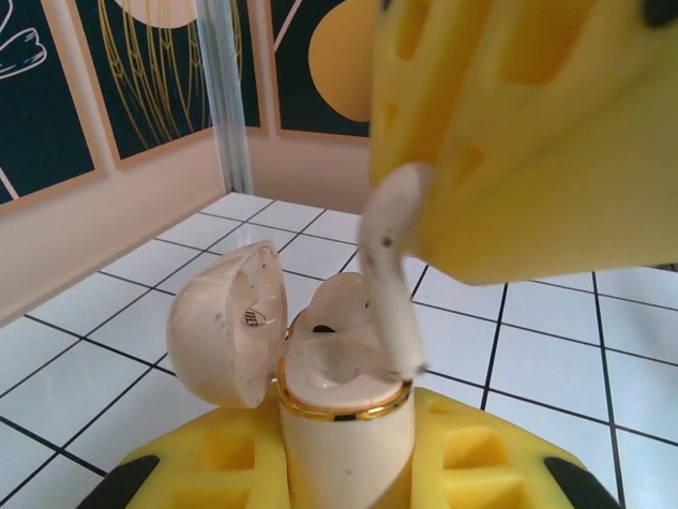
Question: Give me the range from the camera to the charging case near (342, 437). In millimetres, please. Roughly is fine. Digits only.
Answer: 63

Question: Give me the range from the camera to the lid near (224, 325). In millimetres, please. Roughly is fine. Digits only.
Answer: 67

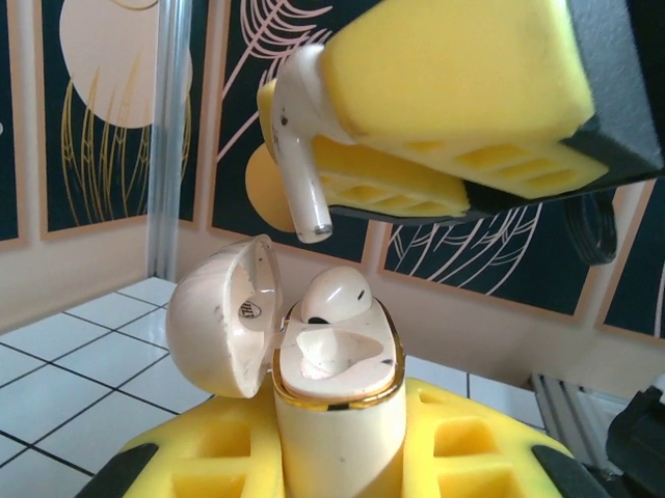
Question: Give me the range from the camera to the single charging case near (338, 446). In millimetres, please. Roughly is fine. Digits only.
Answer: 59

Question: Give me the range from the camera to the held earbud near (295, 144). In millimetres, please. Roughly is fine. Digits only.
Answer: 69

